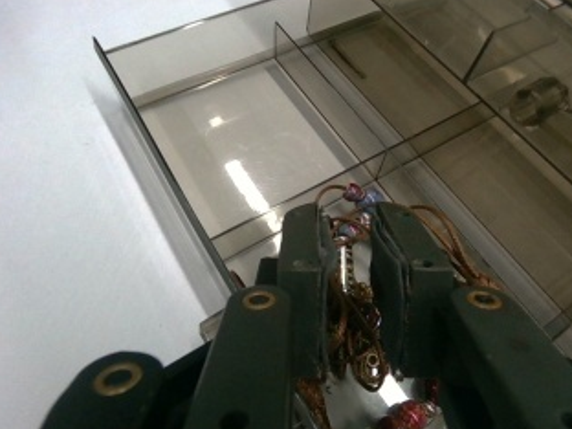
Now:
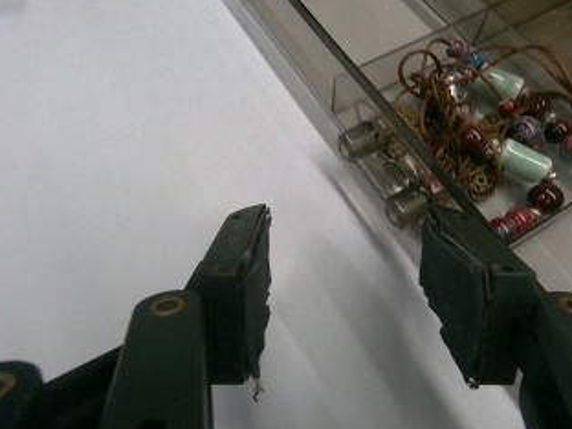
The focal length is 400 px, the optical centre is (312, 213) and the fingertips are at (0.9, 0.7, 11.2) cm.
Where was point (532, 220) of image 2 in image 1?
[425, 419]
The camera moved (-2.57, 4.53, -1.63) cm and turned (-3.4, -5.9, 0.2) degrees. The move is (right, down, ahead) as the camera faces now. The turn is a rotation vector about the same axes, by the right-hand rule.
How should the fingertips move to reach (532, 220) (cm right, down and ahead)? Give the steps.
Same point in image 1: (425, 419)
Lens distortion: small
Corrected for the turn = (425, 419) rotated by (3.4, 5.9, -0.2) degrees = (468, 396)
Disparity in y = 396 - 220 = 176 px
Pixels from centre = 396 - 213 = 183 px
Depth = (focal length * move down - pixels from centre * move ahead) / disparity = (400 * 4.53 - 183 * (-1.63)) / 176 = (1812 - (-298.29)) / 176 = 2110.29 / 176 = 12.0 cm
Right of the camera = (x - centre x) * depth / focal length = (532 - 312) * 12.0 / 400 = 6.6 cm
Down from the camera = (y - centre y) * depth / focal length = (220 - 213) * 12.0 / 400 = 0.2 cm
Offset = (right, down, depth) - fingertips = (6.6, 0.2, 12.0) - (0.9, 0.7, 11.2) = (5.7, -0.5, 0.8) cm
Between the fingers? no
